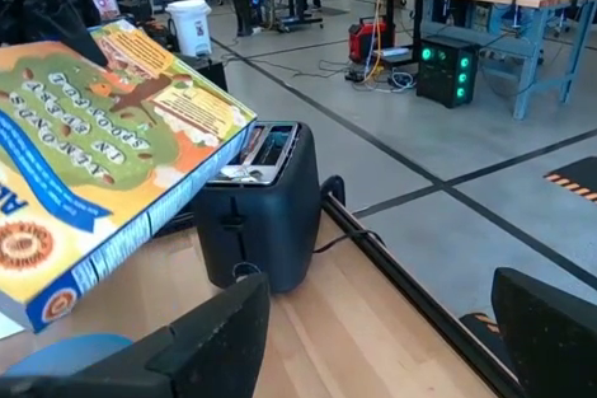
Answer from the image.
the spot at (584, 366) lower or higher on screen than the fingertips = lower
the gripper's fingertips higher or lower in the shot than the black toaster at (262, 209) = lower
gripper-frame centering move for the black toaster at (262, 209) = 9.9 centimeters to the left, 10.4 centimeters down
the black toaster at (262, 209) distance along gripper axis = 39.3 centimeters
